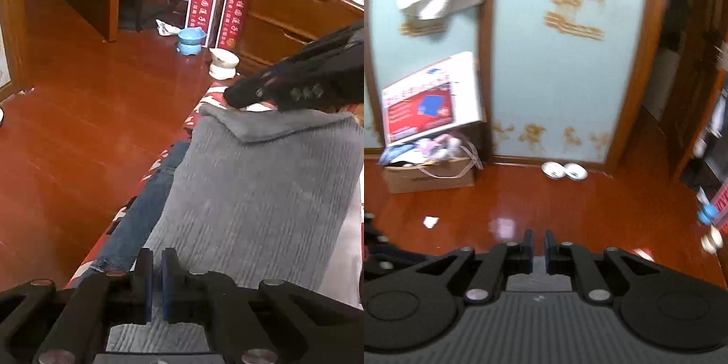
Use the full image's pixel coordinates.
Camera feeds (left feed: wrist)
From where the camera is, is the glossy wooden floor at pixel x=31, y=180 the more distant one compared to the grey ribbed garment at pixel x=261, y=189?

yes

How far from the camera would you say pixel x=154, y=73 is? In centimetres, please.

139.1 centimetres

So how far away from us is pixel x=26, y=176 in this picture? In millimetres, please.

972 millimetres

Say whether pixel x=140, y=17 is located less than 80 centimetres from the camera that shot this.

no

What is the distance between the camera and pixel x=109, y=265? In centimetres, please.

24.1 centimetres

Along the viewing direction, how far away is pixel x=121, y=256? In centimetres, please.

24.8 centimetres

